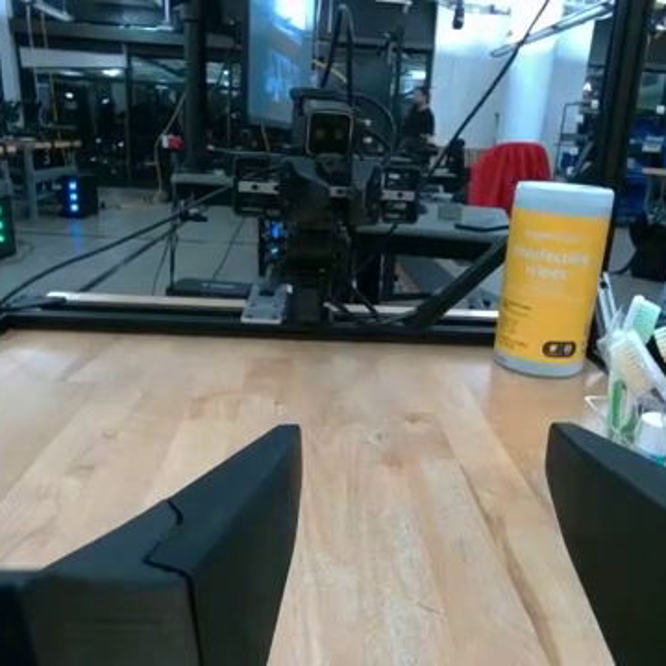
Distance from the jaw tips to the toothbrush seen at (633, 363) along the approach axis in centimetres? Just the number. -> 19.5
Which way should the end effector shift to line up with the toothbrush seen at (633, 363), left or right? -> right
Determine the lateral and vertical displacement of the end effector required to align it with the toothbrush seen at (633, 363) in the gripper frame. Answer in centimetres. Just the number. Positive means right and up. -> 13.0, -6.4
